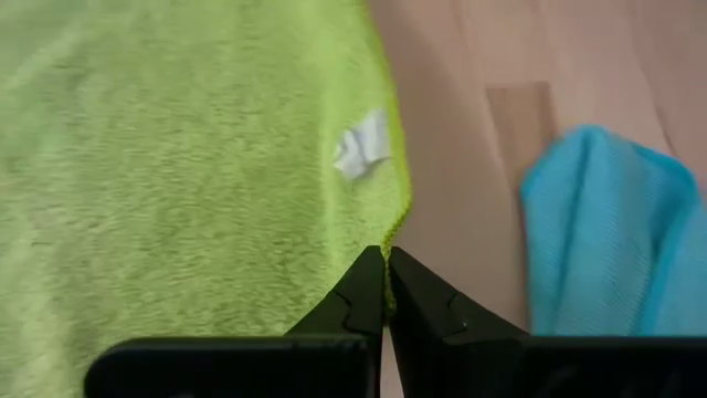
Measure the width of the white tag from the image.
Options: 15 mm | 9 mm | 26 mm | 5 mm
26 mm

